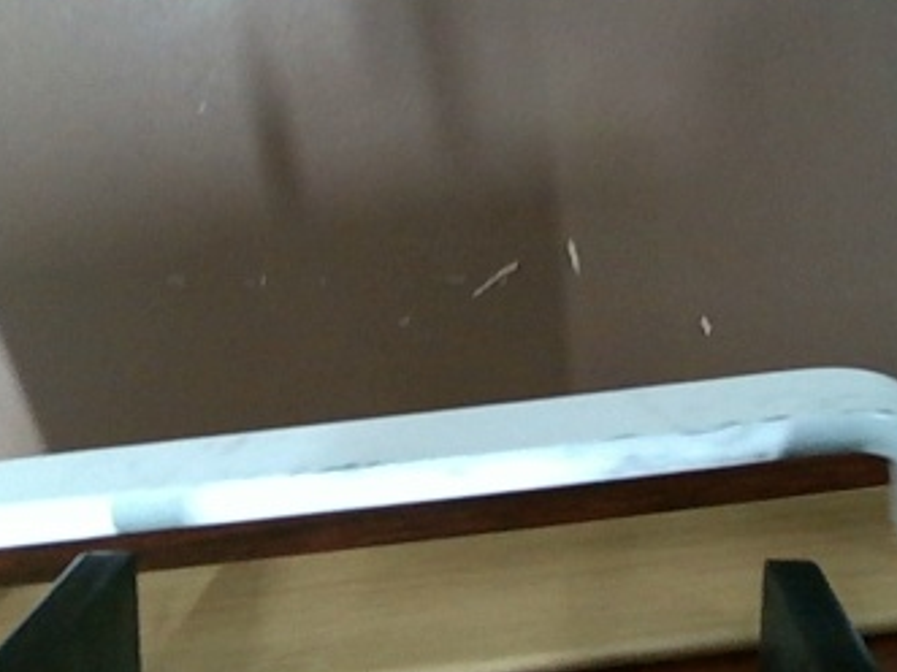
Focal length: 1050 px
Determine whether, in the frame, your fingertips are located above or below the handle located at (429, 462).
below

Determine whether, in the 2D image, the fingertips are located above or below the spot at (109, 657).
above

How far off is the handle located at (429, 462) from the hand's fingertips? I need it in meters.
0.02

